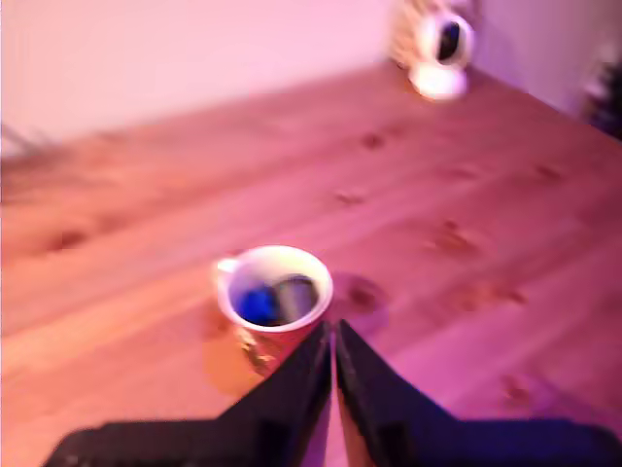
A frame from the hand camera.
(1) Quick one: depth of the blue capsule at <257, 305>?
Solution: 350 millimetres
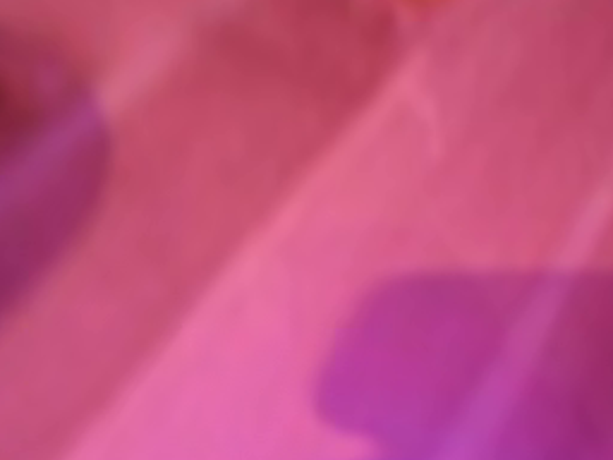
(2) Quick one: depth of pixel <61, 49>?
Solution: 218 millimetres
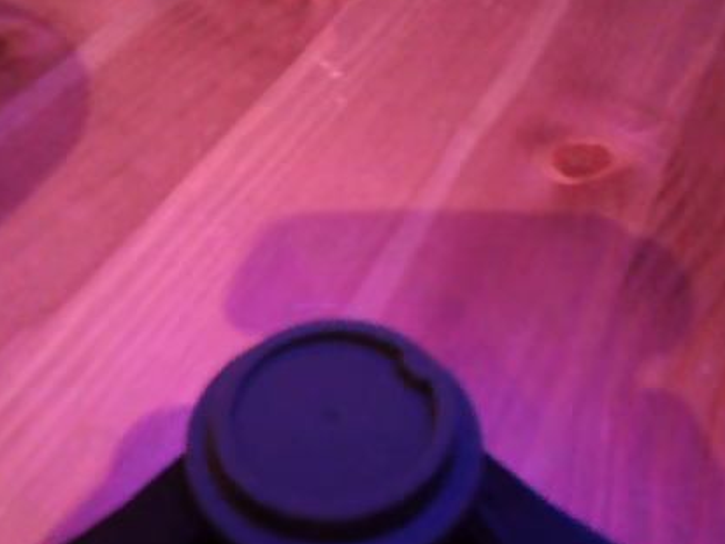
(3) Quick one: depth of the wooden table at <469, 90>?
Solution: 203 millimetres
